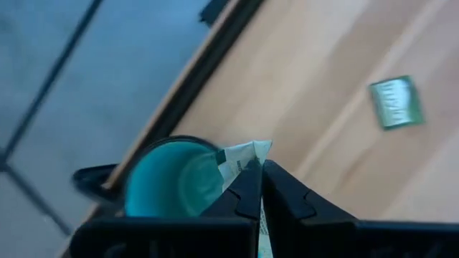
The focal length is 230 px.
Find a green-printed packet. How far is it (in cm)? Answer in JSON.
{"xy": [394, 92], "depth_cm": 23.4}
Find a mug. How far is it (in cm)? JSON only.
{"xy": [174, 183], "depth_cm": 25.4}
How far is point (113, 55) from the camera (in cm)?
132.8
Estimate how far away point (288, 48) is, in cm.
26.6
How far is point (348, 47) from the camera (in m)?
0.250
